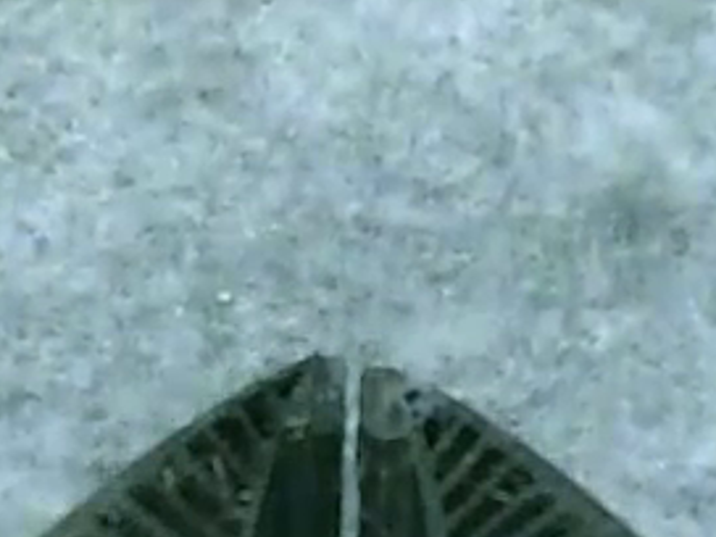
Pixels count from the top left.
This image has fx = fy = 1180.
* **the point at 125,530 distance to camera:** 102 millimetres
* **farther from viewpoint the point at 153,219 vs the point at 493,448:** the point at 153,219
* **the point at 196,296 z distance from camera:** 146 millimetres
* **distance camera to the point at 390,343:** 142 millimetres
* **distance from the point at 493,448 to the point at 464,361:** 28 millimetres
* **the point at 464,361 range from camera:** 140 millimetres
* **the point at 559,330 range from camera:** 138 millimetres
